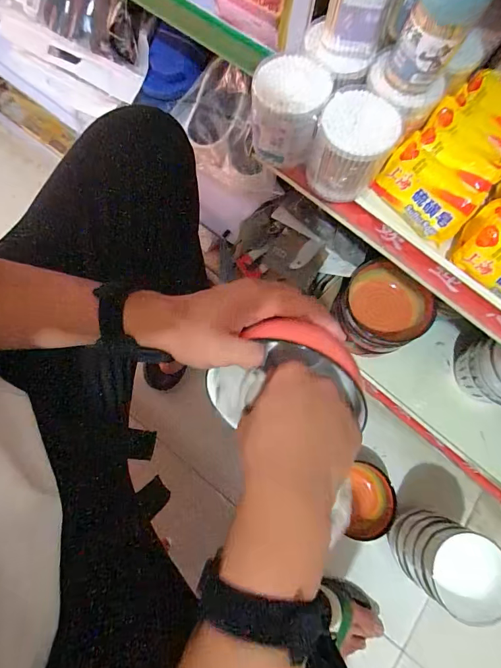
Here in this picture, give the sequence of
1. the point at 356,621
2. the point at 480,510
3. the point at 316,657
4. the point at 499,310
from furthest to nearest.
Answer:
the point at 480,510 > the point at 356,621 > the point at 316,657 > the point at 499,310

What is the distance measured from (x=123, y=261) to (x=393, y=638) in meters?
0.820

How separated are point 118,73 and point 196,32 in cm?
25.8

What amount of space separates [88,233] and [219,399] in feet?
0.869

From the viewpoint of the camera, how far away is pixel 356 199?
1.291ft

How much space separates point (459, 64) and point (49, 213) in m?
0.460

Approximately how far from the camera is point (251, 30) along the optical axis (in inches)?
16.58

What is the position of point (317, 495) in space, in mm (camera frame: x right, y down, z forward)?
(39, 97, 235)

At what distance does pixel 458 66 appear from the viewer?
1.196 ft

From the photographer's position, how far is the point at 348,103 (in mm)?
332

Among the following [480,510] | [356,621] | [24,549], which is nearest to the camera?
[24,549]

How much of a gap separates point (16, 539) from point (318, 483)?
0.226 meters

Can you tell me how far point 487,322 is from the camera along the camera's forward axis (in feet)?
1.329

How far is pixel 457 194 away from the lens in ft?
1.189

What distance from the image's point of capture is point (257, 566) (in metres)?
0.213

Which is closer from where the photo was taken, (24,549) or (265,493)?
(265,493)

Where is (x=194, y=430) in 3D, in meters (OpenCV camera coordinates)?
(-0.124, 0.202, 0.796)

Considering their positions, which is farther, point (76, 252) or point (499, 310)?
point (76, 252)

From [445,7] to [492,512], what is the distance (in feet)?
2.967

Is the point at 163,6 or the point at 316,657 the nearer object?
the point at 163,6

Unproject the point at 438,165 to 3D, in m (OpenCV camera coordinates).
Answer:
(0.179, -0.163, 0.361)

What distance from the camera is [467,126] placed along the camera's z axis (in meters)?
0.389

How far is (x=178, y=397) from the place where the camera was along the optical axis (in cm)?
79.4
